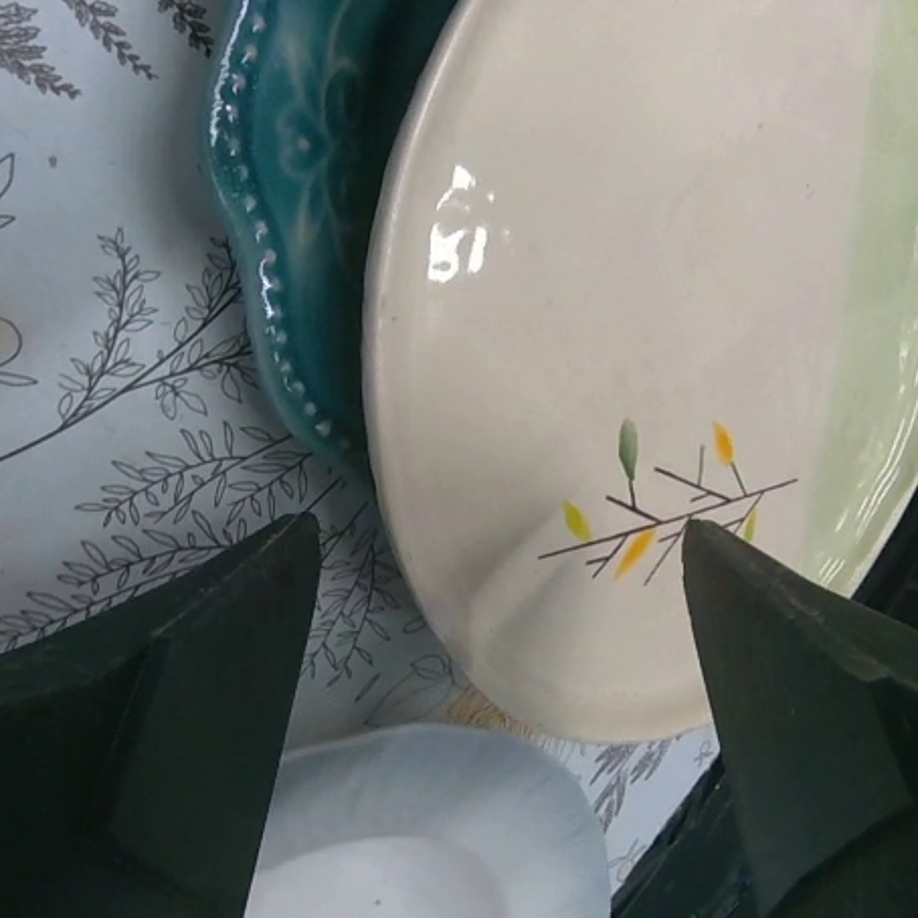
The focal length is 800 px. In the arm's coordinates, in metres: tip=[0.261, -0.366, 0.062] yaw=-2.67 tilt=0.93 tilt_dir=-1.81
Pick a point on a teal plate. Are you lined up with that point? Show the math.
Teal plate: pixel (334, 27)
Going straight down, the gripper lands at: (486, 530)
Offset right in the image: about -0.022 m
Offset up in the image: about 0.087 m
Image right, in the arm's axes = (cos(yaw), sin(yaw)) = (cos(-2.67), sin(-2.67)) = (-0.891, -0.454)
Image up, in the arm's axes = (-sin(yaw), cos(yaw)) = (0.454, -0.891)
Move = offset right * image right + offset up * image up = -0.022 * (-0.891, -0.454) + 0.087 * (0.454, -0.891) = (0.059, -0.068) m
Goal = tip + move = (0.261, -0.366) + (0.059, -0.068) = (0.320, -0.434) m
Length of the move = sqrt(0.059^2 + (-0.068)^2) = 0.090 m
Lined up (within 0.02 m)? 0.090 >= 0.02, so no
